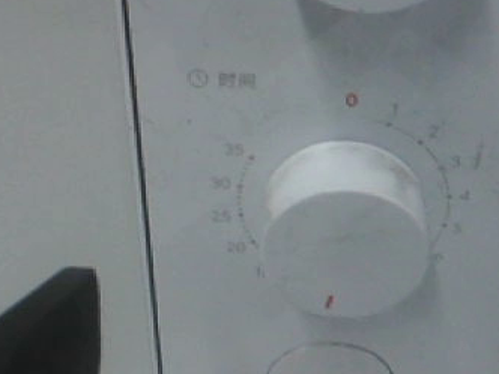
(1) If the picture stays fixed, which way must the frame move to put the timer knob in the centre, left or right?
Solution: right
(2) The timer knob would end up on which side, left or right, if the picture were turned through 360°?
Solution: right
